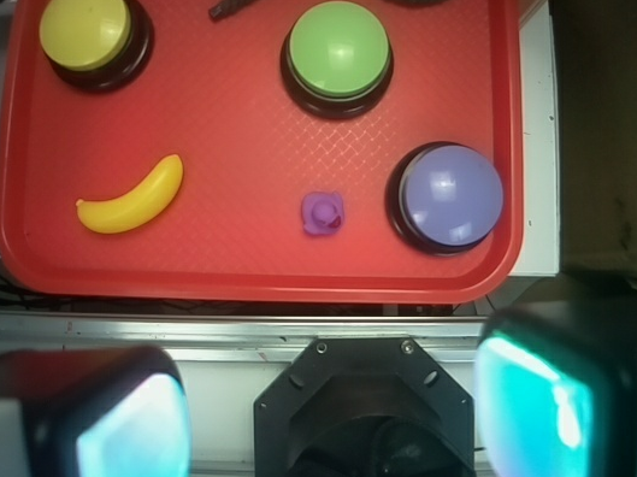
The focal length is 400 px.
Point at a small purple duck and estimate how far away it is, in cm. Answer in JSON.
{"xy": [322, 213], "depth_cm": 28.4}
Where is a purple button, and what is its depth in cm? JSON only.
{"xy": [450, 195], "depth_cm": 27.8}
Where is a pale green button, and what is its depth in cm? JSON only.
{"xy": [340, 54], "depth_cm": 27.9}
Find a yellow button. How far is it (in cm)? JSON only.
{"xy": [88, 28], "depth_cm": 27.4}
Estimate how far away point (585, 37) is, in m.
0.315
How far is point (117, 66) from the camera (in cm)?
29.1
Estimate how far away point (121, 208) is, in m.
0.282
